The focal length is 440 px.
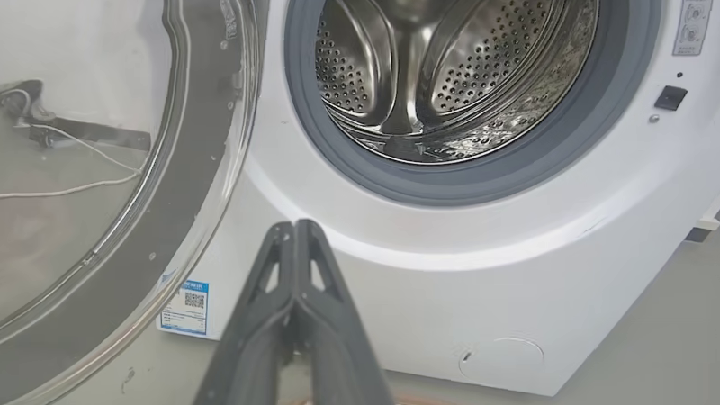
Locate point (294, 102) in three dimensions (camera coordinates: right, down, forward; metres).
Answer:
(-0.068, -0.104, 0.458)

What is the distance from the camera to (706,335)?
37.59 inches

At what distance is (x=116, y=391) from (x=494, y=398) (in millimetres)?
559

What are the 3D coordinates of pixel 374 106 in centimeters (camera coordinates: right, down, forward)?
(2.6, -18.1, 84.8)

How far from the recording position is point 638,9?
41.4 centimetres

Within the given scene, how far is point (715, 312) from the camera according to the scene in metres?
1.030

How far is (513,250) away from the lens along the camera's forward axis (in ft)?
1.801

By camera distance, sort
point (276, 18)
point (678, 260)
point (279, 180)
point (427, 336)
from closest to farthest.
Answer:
point (276, 18)
point (279, 180)
point (427, 336)
point (678, 260)

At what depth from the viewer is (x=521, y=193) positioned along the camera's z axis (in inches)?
20.40

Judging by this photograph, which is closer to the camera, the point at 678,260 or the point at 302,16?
the point at 302,16

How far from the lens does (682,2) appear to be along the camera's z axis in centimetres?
41.3

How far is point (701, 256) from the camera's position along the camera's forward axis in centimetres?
122.6

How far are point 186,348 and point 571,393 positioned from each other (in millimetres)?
619

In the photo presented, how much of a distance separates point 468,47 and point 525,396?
59.0cm

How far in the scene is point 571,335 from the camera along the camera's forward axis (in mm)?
621

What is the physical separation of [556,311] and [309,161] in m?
0.372

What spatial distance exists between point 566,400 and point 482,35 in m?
0.619

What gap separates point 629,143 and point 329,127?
308mm

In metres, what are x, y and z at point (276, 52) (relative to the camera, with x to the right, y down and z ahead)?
(-0.081, -0.146, 0.427)

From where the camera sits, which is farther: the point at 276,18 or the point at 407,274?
the point at 407,274

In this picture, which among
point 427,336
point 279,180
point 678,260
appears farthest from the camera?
point 678,260

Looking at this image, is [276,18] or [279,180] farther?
[279,180]

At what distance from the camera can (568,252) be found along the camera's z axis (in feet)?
1.767
